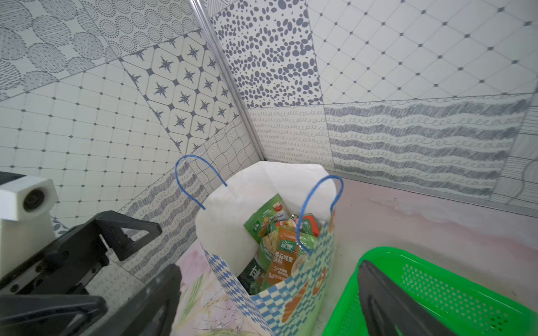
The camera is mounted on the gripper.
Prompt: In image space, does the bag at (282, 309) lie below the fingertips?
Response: Yes.

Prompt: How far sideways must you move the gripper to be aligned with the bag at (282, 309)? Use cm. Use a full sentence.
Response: Seen from the wrist camera, the bag is offset from the fingertips by 2.3 cm right.

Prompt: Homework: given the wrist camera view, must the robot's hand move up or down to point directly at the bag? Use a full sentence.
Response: To be aimed dead at the bag, I should move in my camera view down.

